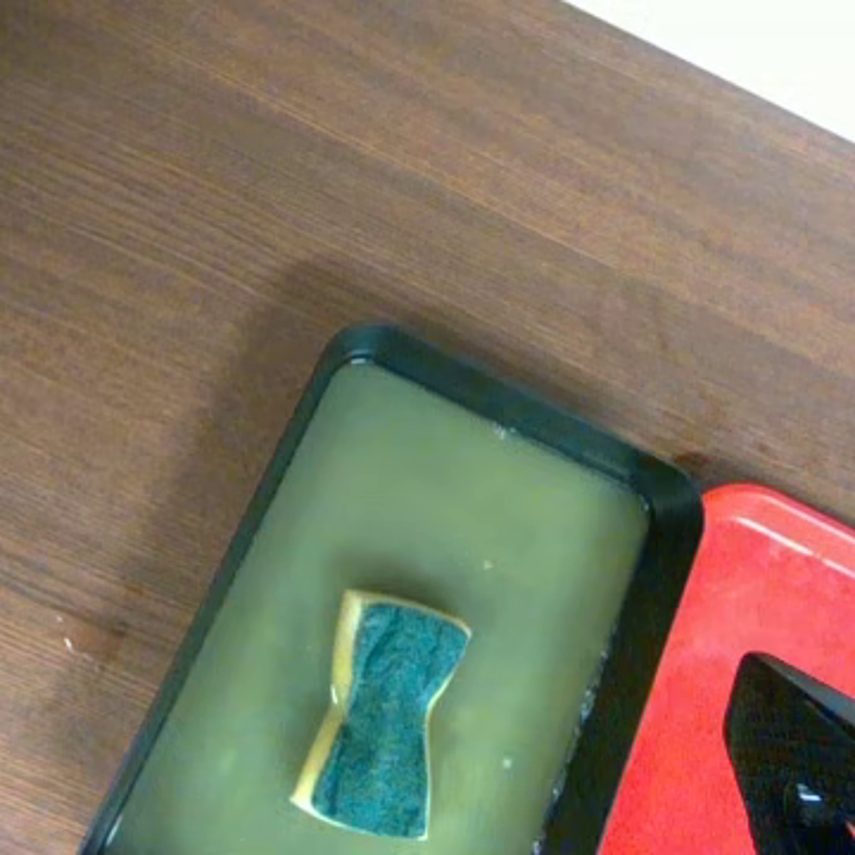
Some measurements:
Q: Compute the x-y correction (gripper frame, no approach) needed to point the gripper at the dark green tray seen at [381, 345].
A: Move the gripper 14 mm right and 52 mm down.
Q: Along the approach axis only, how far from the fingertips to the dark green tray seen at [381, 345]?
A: 273 mm.
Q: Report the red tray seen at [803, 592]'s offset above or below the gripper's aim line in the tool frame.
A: In the end effector's frame, the vertical correction needed to align with the red tray seen at [803, 592] is 173 mm down.
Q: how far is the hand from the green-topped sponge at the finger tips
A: Around 241 mm, I'd say.
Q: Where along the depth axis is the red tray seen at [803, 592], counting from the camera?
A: Approximately 389 mm.
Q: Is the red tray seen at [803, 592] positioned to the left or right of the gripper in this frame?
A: Right!
